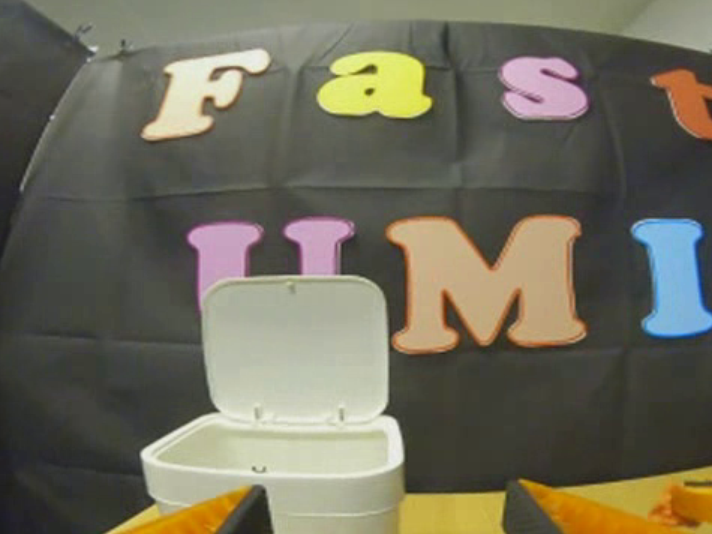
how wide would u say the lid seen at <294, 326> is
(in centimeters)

Just about 20.0 cm.

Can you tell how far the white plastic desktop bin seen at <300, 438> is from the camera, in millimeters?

497 mm, roughly.

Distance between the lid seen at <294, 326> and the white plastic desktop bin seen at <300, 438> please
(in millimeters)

Close to 144 mm.

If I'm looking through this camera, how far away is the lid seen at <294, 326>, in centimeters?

Around 48.6 cm.

